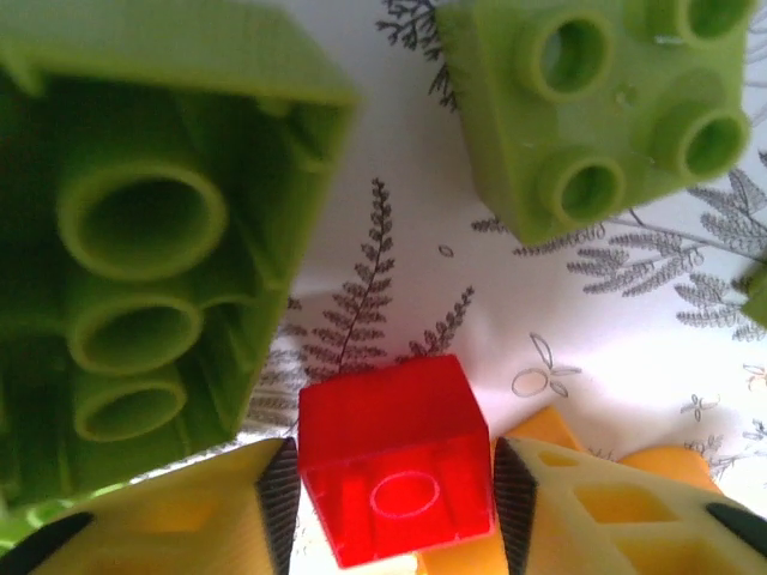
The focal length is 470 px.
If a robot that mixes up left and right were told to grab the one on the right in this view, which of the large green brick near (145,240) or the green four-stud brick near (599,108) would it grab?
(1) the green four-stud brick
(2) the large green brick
(2) the large green brick
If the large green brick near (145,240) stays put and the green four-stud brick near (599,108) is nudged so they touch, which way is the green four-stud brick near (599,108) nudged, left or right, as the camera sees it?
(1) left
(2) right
(1) left
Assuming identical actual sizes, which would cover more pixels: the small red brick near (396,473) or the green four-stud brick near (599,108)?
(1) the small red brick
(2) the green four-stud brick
(2) the green four-stud brick
